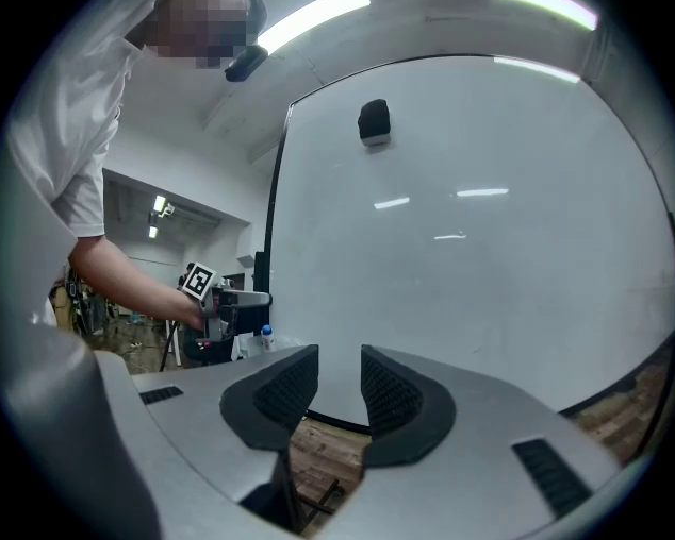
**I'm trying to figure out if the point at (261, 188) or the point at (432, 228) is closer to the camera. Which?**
the point at (432, 228)

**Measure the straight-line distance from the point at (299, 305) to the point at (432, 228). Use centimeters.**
24.3 centimeters

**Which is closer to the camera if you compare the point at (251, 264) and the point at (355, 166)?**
the point at (355, 166)

